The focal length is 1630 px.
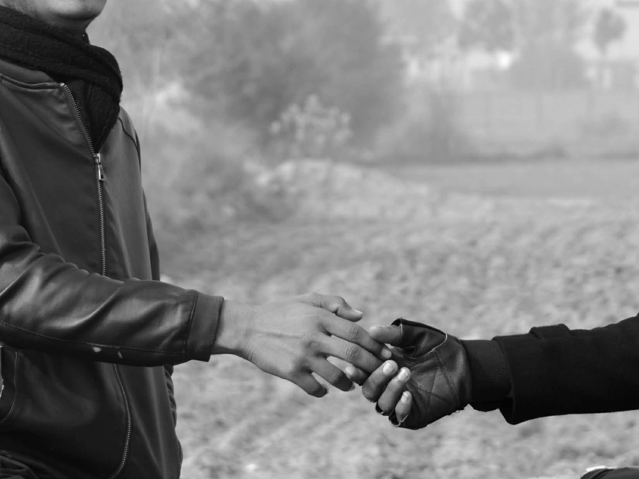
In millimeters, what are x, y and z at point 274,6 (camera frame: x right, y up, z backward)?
(-747, 3882, -26961)

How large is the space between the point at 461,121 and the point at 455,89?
9378mm

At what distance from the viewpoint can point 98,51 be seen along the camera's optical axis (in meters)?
3.16

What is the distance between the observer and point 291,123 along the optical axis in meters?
25.2

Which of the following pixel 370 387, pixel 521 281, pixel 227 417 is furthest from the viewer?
pixel 521 281

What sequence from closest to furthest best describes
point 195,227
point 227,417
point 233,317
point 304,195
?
1. point 233,317
2. point 227,417
3. point 195,227
4. point 304,195

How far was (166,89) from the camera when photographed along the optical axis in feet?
71.2

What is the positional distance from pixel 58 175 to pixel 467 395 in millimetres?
977

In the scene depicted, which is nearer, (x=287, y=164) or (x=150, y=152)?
(x=150, y=152)

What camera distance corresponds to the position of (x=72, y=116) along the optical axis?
9.92ft

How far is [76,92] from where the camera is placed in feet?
10.1

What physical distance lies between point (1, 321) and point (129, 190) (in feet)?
2.00

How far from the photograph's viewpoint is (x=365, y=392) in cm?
339

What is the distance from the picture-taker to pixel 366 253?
558 inches

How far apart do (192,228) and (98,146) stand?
12.7m

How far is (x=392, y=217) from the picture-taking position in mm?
18844

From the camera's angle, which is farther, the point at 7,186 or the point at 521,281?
the point at 521,281

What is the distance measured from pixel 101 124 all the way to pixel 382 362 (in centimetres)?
76

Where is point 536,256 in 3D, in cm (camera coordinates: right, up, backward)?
(179, -14, -1339)

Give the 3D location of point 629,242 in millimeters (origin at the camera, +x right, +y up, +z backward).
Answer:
(2646, -30, -13850)

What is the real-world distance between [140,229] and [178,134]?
1617 cm

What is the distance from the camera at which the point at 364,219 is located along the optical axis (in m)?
18.3

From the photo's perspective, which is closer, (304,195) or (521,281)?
(521,281)
